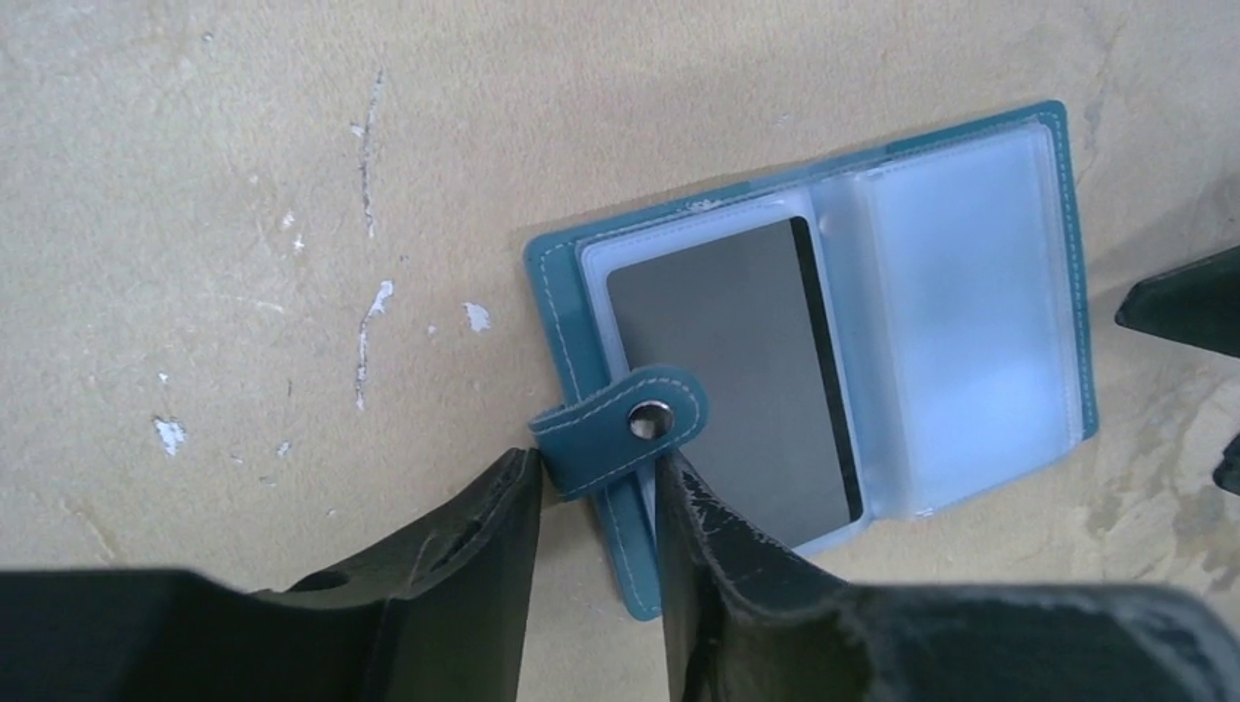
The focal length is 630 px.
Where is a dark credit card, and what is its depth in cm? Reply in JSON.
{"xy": [731, 366], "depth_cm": 16.5}
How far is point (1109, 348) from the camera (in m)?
0.20
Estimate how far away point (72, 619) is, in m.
0.03
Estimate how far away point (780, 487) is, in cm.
17.5
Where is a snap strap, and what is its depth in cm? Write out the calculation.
Pixel: (622, 432)
Edge pixels: (545, 465), (704, 389)
Apparent span = sqrt((704 - 545)**2 + (465 - 389)**2) = 176 px
True span ~ 3.7 cm
Depth = focal length * true span / apparent span = 630 * 3.7 / 176 = 13.2 cm
